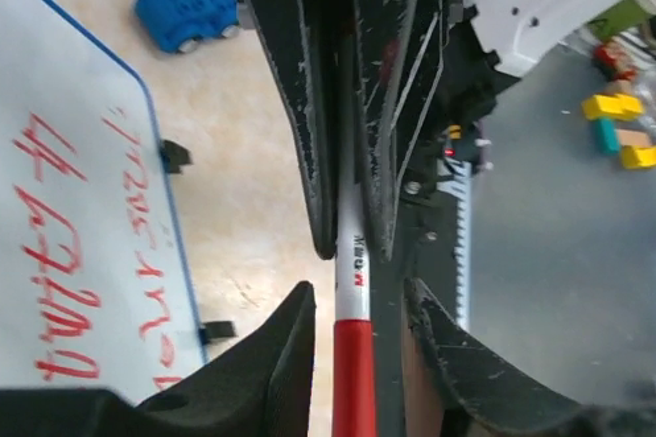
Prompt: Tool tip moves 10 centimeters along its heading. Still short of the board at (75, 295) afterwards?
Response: nope

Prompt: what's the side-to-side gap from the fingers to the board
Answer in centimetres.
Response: Probably 14.0 centimeters left.

